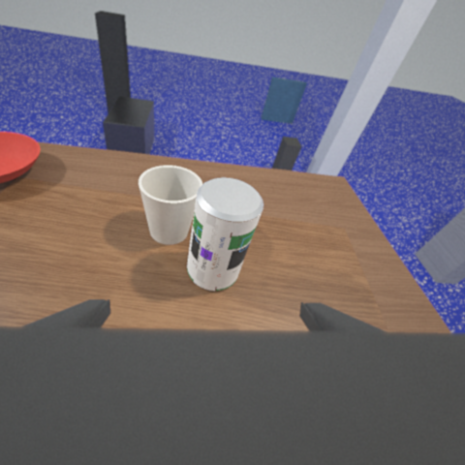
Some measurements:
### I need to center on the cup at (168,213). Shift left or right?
left

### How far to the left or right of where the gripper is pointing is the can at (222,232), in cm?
right: 1.4

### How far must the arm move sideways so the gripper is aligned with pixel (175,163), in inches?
left: 2.4

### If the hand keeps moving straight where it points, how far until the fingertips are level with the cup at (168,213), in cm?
21.3

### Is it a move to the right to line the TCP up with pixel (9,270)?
Nope

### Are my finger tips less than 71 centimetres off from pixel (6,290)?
Yep

